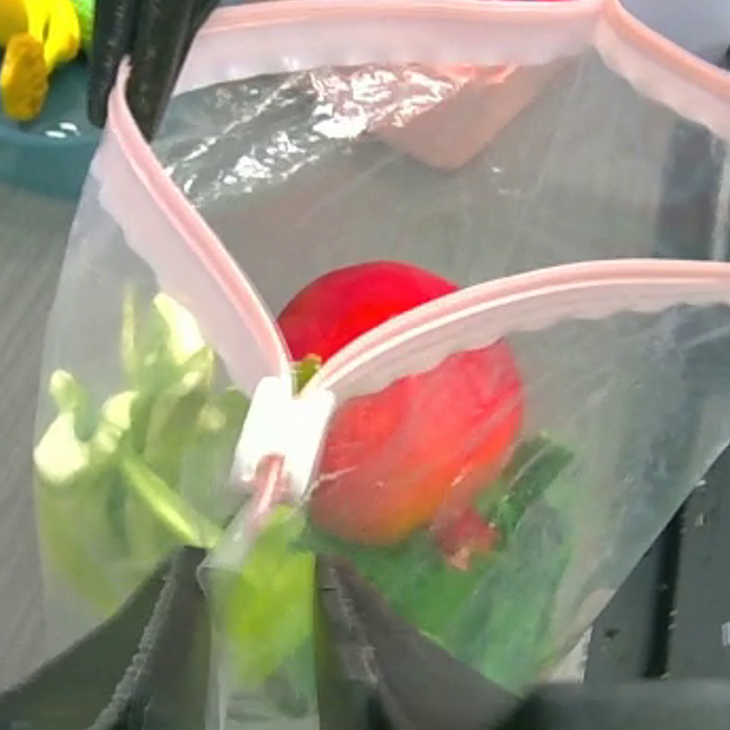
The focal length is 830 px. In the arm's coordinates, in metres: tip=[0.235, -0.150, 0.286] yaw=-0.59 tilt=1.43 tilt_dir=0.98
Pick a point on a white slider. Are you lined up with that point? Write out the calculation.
White slider: pixel (282, 432)
Going straight down, the gripper lands at: (260, 569)
Gap right in the image ≈ 0.002 m
Gap up in the image ≈ 0.006 m
Image right, in the arm's axes = (cos(yaw), sin(yaw)) = (cos(-0.59), sin(-0.59)) = (0.831, -0.556)
Image up, in the arm's axes = (-sin(yaw), cos(yaw)) = (0.556, 0.831)
Move = gap right * image right + gap up * image up = 0.002 * (0.831, -0.556) + 0.006 * (0.556, 0.831) = (0.005, 0.004) m
Target = tip + move = (0.235, -0.150) + (0.005, 0.004) = (0.240, -0.146) m
Distance to move = sqrt(0.005^2 + 0.004^2) = 0.006 m
Lined up (within 0.02 m)? 0.006 < 0.02, so yes
